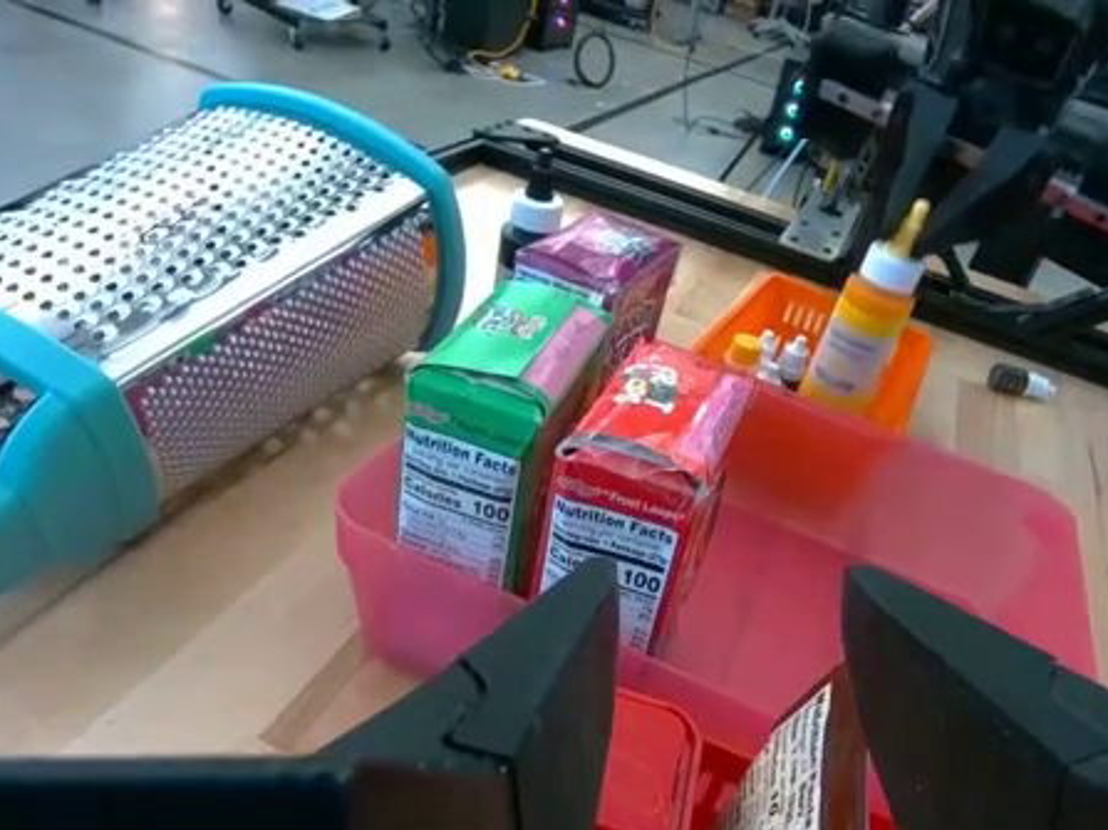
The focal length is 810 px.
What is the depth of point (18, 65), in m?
2.87
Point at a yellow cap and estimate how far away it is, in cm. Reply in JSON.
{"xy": [747, 348], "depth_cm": 40.5}
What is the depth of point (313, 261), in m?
0.32
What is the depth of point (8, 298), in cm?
26.1
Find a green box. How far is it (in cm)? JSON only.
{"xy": [506, 380], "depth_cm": 21.9}
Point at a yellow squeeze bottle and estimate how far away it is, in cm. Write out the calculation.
Location: (876, 305)
Edges: (844, 289), (907, 317)
Apparent span = sqrt((907 - 844)^2 + (317 - 289)^2) = 69 px
Actual span ≈ 3.3 cm
Distance from the camera = focal length * actual span / apparent span = 810 * 3.3 / 69 = 38.7 cm
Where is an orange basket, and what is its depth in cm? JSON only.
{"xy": [782, 305], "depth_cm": 51.2}
